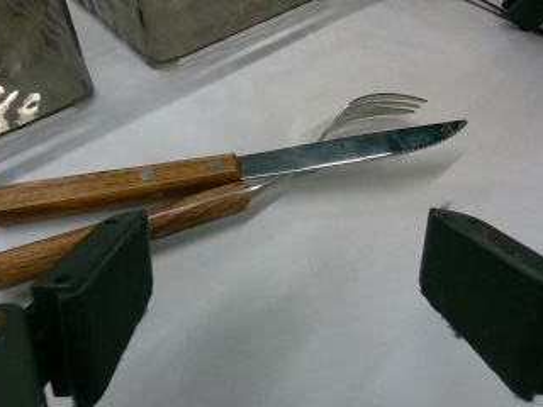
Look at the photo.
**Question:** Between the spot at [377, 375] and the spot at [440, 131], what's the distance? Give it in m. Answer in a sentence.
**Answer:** The segment joining the spot at [377, 375] and the spot at [440, 131] has a length of 0.108 meters.

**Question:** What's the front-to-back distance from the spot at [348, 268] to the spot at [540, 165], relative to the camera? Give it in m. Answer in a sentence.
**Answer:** The extra depth of the spot at [540, 165] over the spot at [348, 268] is 0.045 meters.

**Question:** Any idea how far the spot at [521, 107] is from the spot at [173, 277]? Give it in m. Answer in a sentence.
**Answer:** A string stretched from the spot at [521, 107] to the spot at [173, 277] would measure 0.217 meters.

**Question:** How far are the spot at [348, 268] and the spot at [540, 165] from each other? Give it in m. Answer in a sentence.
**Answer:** The straight-line distance between the spot at [348, 268] and the spot at [540, 165] is 0.125 meters.

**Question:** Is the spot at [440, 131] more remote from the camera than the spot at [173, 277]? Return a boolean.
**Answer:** True

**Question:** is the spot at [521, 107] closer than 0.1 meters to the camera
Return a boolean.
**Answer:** False

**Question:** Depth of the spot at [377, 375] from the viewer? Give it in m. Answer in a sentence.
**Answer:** The spot at [377, 375] is at a depth of 0.126 meters.

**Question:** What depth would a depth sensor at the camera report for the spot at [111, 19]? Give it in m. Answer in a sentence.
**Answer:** Along the camera's viewing axis, the spot at [111, 19] is 0.208 meters out.

